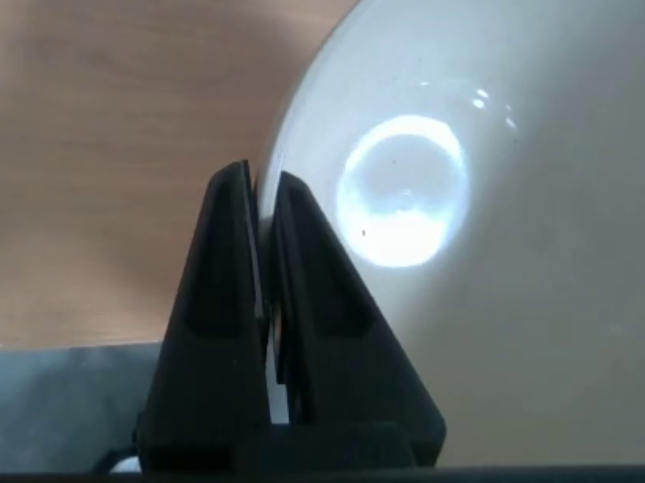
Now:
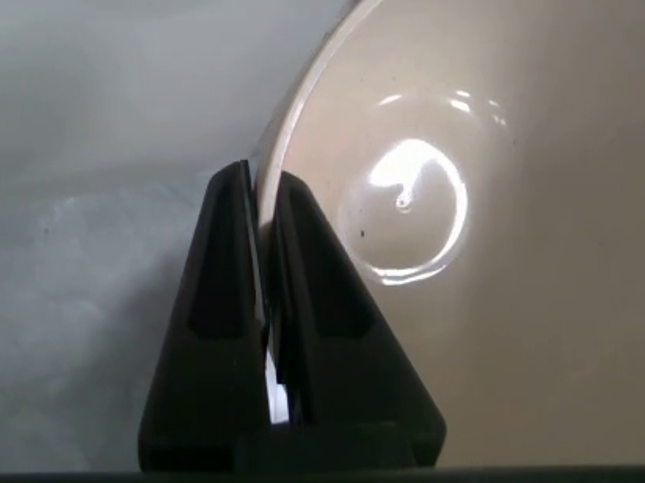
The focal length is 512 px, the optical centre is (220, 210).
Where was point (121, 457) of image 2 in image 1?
out of view
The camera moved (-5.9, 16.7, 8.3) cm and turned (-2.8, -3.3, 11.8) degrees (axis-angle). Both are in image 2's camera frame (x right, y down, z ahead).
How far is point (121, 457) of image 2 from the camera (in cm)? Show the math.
Match in image 1: out of view, so can't triangulate
Depth ≈ 71.2 cm
